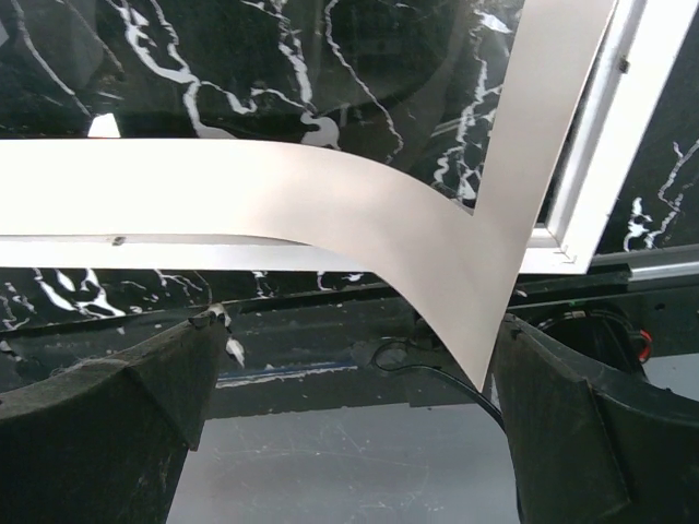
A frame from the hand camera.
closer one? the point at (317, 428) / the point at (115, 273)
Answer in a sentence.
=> The nearer one is the point at (115, 273).
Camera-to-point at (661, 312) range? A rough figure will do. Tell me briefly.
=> Estimated at 0.28 m.
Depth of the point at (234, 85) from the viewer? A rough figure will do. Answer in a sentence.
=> It's 0.21 m away.
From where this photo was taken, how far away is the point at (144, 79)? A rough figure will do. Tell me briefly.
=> Looks like 0.21 m.
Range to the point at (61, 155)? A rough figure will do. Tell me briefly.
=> Maybe 0.22 m.
